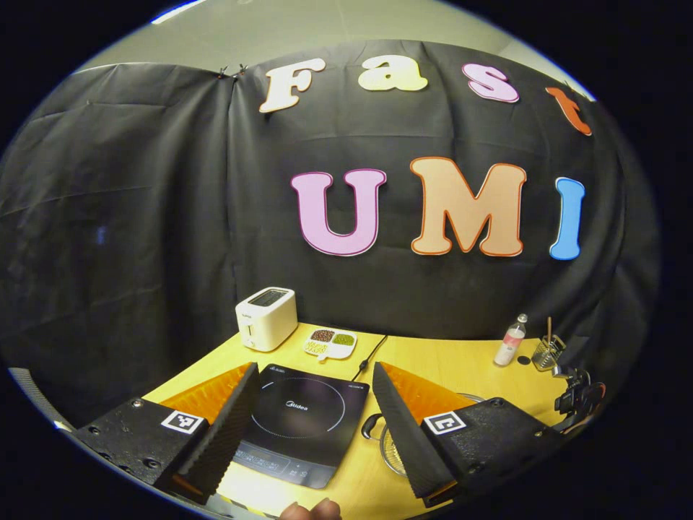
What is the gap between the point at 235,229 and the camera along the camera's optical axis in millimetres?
780

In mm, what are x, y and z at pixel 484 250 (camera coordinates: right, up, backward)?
(391, 33, -572)

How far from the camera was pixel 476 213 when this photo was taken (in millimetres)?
545

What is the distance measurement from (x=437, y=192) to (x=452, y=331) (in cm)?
49.8

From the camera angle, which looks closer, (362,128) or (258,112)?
(362,128)

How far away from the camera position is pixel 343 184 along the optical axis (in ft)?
2.081

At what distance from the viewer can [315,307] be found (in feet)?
2.542

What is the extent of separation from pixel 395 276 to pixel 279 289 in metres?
0.385

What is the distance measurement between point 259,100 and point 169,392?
111.8 centimetres

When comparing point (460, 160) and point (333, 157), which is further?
point (333, 157)

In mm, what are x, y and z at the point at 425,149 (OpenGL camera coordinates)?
(224, 339, -538)

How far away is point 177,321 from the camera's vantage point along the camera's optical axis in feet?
2.096

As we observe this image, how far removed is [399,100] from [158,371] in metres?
1.306

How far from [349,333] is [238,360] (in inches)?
14.49

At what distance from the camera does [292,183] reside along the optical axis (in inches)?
26.58

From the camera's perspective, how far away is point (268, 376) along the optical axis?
45.9 centimetres

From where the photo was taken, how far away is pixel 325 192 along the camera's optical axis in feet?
2.151

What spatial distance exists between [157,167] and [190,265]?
16.50 inches

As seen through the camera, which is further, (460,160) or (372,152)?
(372,152)

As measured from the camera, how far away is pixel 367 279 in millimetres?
693

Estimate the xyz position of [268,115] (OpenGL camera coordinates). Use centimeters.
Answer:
(-25.4, 58.7, -63.7)
